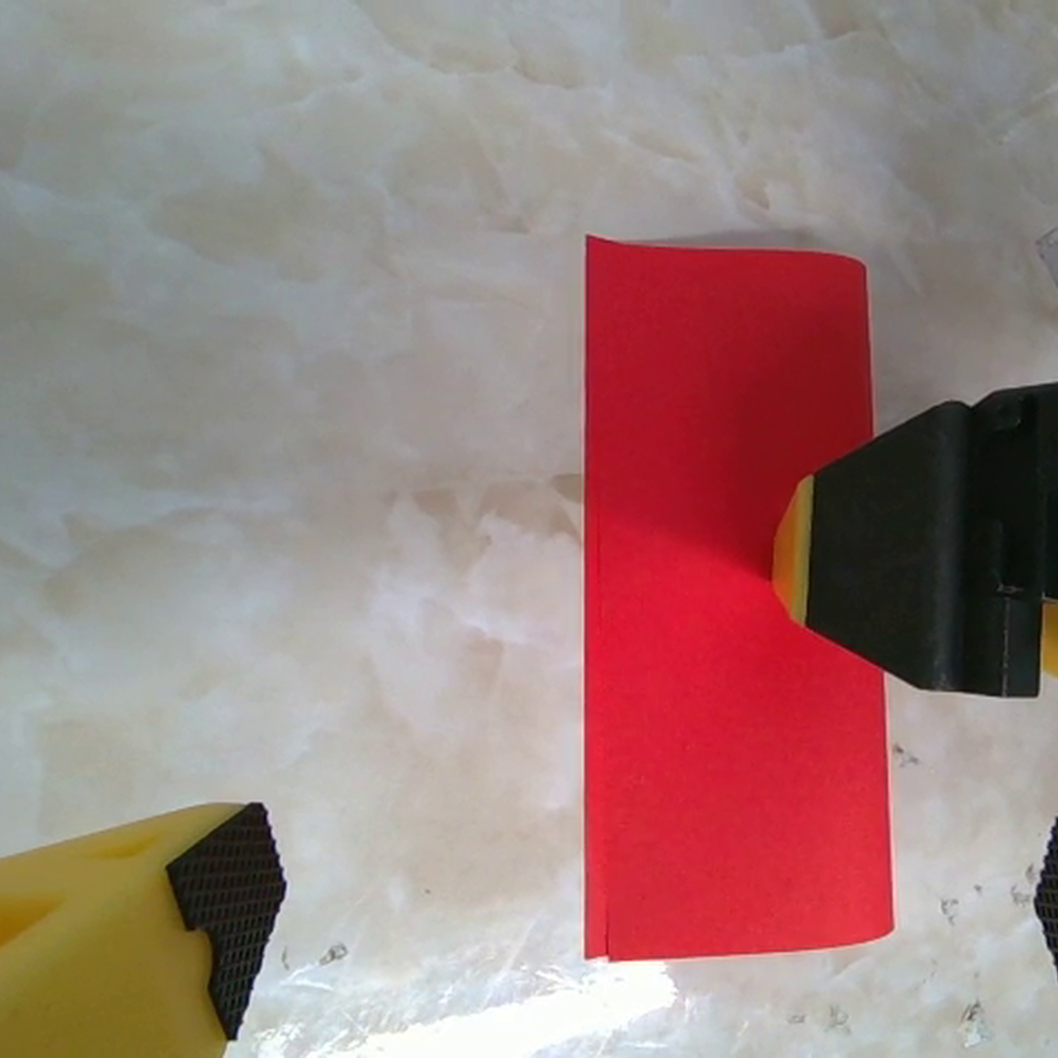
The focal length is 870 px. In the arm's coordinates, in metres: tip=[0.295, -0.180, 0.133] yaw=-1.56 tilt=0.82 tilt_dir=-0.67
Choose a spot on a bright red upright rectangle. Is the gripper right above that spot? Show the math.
Bright red upright rectangle: at (724, 662)
Going straight down, the gripper lands at: (359, 753)
Offset right in the image ≈ 0.100 m
Offset up in the image ≈ 0.021 m
Image right, in the arm's axes = (cos(yaw), sin(yaw)) = (cos(-1.56), sin(-1.56)) = (0.011, -1.000)
Image up, in the arm's axes = (-sin(yaw), cos(yaw)) = (1.000, 0.011)
Move = offset right × image right + offset up × image up = 0.100 × (0.011, -1.000) + 0.021 × (1.000, 0.011) = (0.022, -0.100) m
Goal = tip + move = (0.295, -0.180) + (0.022, -0.100) = (0.317, -0.280) m
Distance to move = √(0.022² + (-0.100)²) = 0.102 m
Lined up (within 0.02 m)? 0.102 ≥ 0.02, so no
